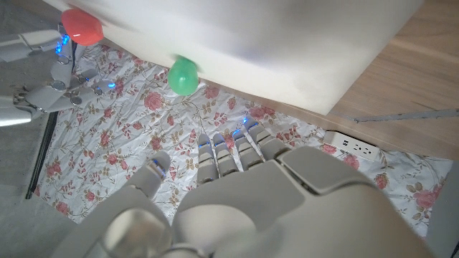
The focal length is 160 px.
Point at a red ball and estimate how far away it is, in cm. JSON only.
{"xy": [81, 25], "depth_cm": 30.7}
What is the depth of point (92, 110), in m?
0.792
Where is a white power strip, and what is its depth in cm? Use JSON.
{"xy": [348, 145], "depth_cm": 51.6}
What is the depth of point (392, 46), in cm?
11.9
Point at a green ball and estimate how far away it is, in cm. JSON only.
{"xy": [183, 74], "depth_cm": 34.1}
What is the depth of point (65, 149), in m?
0.828
